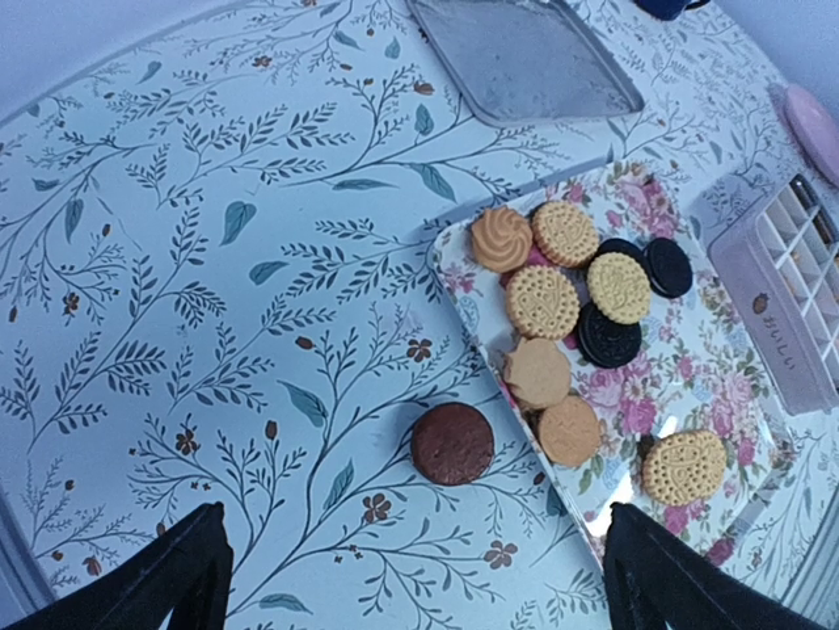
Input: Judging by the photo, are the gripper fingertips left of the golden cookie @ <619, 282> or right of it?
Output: Left.
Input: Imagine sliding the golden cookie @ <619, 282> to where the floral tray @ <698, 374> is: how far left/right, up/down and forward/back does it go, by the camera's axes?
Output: Right 3.1 inches, down 2.5 inches and forward 0.7 inches.
